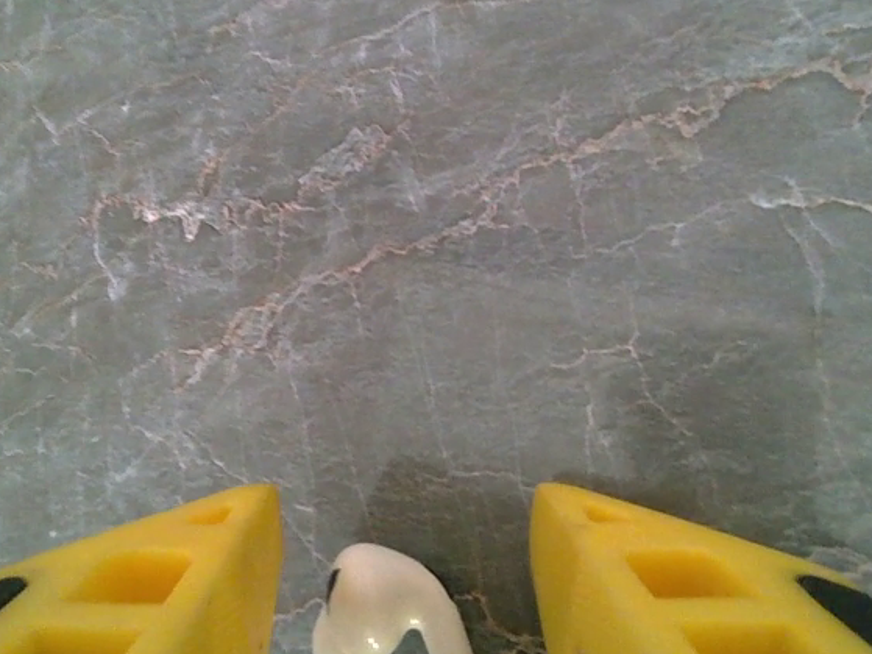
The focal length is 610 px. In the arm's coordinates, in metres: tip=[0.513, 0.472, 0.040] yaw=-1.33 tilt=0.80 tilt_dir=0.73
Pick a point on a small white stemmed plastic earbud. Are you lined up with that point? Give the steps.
Small white stemmed plastic earbud: pixel (382, 595)
Going straight down, the gripper lands at: (434, 503)
Gap right in the image ≈ -0.005 m
Gap up in the image ≈ -0.013 m
Image right, in the arm's axes = (cos(yaw), sin(yaw)) = (cos(-1.33), sin(-1.33)) = (0.238, -0.971)
Image up, in the arm's axes = (-sin(yaw), cos(yaw)) = (0.971, 0.238)
Move = gap right × image right + gap up × image up = -0.005 × (0.238, -0.971) + (-0.013) × (0.971, 0.238) = (-0.014, 0.002) m
New position = tip + move = (0.513, 0.472) + (-0.014, 0.002) = (0.499, 0.474) m
Distance to move = √((-0.014)² + 0.002²) = 0.014 m
Lined up (within 0.02 m)? 0.014 < 0.02, so yes
